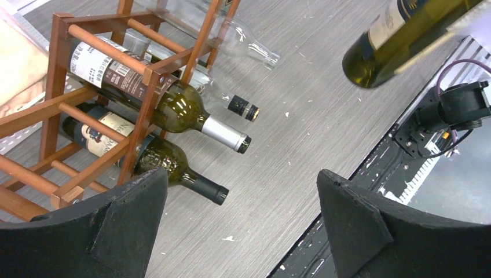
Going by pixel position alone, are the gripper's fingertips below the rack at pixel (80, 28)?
yes
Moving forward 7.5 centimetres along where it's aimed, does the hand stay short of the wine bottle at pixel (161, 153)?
yes
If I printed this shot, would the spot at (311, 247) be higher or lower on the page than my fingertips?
lower
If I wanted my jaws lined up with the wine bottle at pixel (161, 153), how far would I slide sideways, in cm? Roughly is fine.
left 13 centimetres
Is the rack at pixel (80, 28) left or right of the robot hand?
left
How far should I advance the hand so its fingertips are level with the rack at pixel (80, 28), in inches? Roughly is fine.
about 8 inches
